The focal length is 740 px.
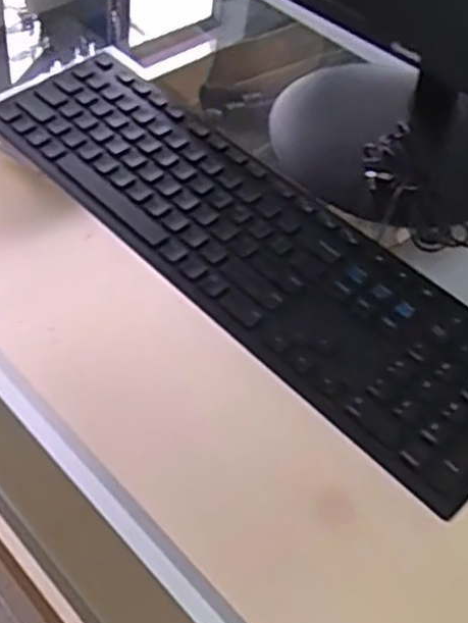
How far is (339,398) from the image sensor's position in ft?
1.443

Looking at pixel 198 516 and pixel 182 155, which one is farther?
pixel 198 516

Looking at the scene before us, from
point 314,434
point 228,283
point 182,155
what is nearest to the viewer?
point 228,283

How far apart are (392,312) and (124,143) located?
0.784 ft

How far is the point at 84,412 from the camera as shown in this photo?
2.583 ft

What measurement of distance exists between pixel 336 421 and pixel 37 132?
321 mm

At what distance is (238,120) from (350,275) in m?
1.453

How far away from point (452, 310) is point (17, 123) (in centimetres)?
35.1

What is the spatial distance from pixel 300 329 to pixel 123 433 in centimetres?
37.2

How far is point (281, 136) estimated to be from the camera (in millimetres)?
659

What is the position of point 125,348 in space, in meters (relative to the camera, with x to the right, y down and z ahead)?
(-0.119, 0.040, 0.809)

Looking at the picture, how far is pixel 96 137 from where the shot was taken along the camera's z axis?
56.9cm

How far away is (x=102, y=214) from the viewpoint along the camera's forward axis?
0.526 meters

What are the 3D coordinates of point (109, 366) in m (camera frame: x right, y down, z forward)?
(-0.136, 0.060, 0.801)

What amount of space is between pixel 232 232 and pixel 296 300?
0.070 m

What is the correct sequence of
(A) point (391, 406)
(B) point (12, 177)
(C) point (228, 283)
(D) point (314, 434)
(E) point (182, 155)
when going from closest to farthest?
(A) point (391, 406), (C) point (228, 283), (E) point (182, 155), (D) point (314, 434), (B) point (12, 177)

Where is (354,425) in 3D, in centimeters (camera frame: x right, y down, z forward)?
(6.8, 6.5, 43.3)

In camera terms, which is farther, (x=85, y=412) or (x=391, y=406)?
(x=85, y=412)

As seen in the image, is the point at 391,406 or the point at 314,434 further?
the point at 314,434

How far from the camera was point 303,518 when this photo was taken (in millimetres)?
767

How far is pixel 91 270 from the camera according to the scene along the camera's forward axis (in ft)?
2.874

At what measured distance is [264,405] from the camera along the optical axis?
0.776 meters

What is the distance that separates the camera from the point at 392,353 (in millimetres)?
460
